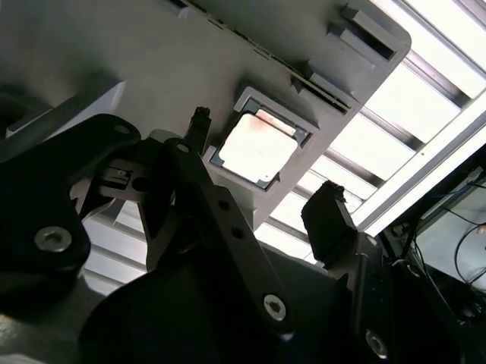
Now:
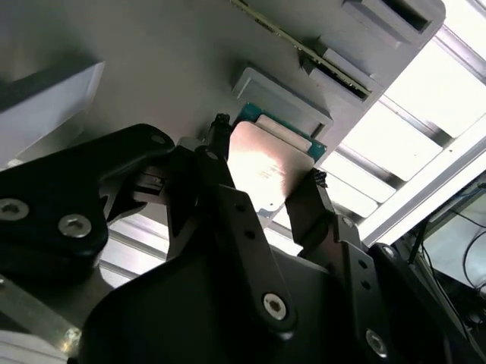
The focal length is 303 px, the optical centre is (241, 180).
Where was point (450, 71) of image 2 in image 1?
[418, 88]
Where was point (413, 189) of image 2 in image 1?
[392, 187]
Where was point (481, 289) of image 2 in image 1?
[472, 283]
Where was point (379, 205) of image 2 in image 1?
[363, 201]
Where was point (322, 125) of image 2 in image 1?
[311, 134]
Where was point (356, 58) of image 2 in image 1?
[338, 77]
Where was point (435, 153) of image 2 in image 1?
[409, 156]
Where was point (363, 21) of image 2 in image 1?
[343, 48]
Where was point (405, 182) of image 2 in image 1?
[384, 181]
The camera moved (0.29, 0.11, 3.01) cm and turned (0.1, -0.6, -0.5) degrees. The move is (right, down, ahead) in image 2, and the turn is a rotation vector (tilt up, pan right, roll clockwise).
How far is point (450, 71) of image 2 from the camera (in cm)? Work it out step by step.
Same point in image 1: (418, 88)
Lens distortion: small
Corrected for the turn = (418, 88) rotated by (-0.1, 0.6, 0.5) degrees = (423, 90)
Shift in x = 423 − 450 = -27 px
Pixels from centre = 423 − 241 = 182 px
Depth = (focal length × move right − pixels from centre × move ahead) / shift = (303 × 0.29 − 182 × 3.01) / (-27) = (87.87 − 547.82) / (-27) = -459.95 / (-27) = 17.0 cm
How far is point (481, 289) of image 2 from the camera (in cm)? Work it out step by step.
Same point in image 1: (472, 283)
Lens distortion: small
Corrected for the turn = (472, 283) rotated by (-0.1, 0.6, 0.5) degrees = (476, 286)
Shift in x = 476 − 481 = -5 px, too small to triangulate
Estimated depth ≈ 133.9 cm
